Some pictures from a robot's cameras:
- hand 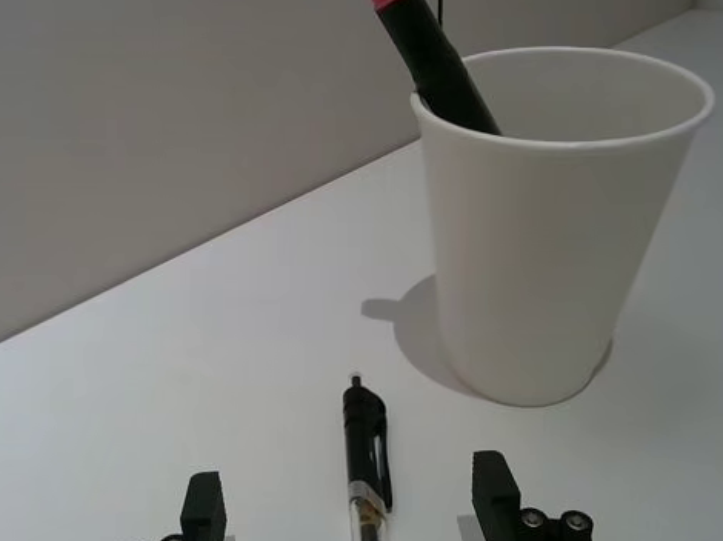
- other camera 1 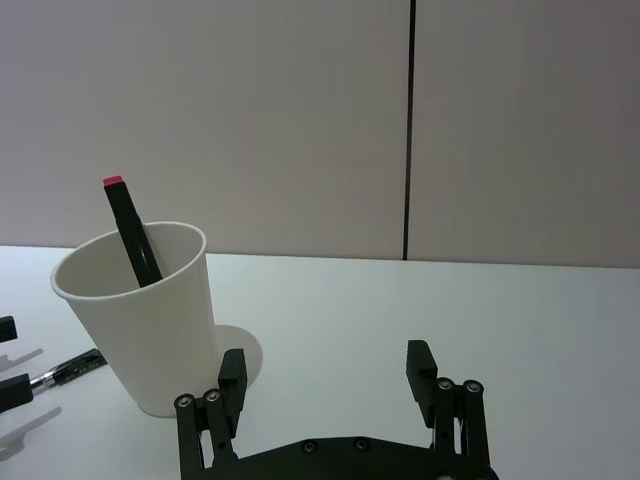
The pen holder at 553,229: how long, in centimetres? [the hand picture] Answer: 12.5 cm
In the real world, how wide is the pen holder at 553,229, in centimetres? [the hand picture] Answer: 7.6 cm
